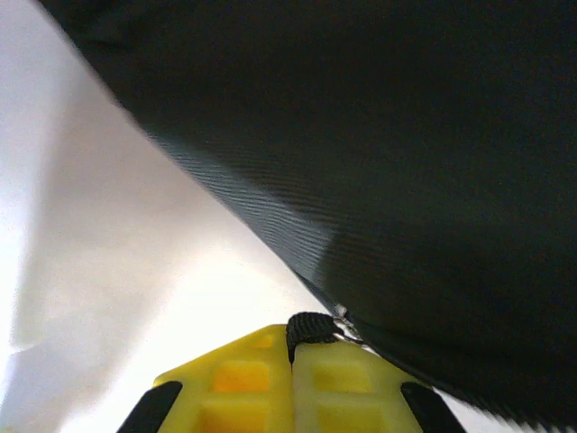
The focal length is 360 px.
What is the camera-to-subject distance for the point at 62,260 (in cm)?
27.5

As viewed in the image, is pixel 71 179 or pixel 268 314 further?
pixel 71 179

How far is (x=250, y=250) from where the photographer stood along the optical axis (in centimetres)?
19.6

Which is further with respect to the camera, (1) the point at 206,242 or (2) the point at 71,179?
(2) the point at 71,179

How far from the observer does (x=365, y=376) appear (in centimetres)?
7.0

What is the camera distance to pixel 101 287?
10.09 inches

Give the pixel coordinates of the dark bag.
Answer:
(406, 135)

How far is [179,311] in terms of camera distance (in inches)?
8.78

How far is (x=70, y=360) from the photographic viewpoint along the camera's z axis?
0.920 feet

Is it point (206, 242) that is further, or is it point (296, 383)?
point (206, 242)

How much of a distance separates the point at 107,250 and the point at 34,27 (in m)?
0.183

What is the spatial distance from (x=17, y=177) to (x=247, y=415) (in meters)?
0.330

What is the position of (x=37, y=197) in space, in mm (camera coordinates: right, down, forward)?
(-202, -16, 284)

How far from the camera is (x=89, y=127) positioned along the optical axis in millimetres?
249

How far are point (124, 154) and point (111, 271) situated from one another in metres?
0.084

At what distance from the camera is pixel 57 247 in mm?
277

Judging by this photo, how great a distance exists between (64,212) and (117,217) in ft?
0.199

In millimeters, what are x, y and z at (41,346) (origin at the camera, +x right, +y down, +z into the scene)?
(-208, 111, 298)
